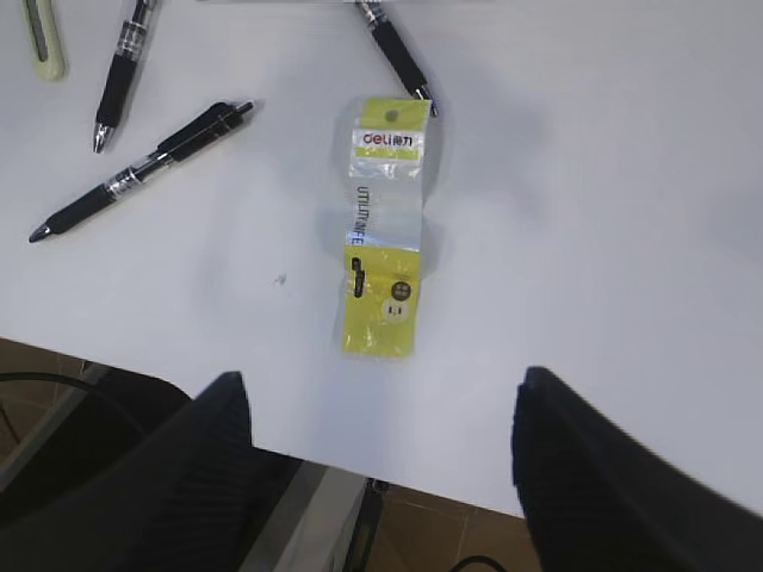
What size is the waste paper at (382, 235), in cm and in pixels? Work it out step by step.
Actual span: about 13.9 cm
Edges: (376, 355), (391, 98)
Span in the image = sqrt((391 - 376)^2 + (355 - 98)^2) = 257 px
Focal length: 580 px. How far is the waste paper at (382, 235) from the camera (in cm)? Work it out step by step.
Depth = focal length * actual span / span in the image = 580 * 13.9 / 257 = 31.4 cm
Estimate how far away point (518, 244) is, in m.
0.315
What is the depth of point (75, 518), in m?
0.068
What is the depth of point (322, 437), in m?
0.334
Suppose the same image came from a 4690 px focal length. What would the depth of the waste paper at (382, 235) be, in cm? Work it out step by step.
Depth = focal length * actual span / span in the image = 4690 * 13.9 / 257 = 253.7 cm
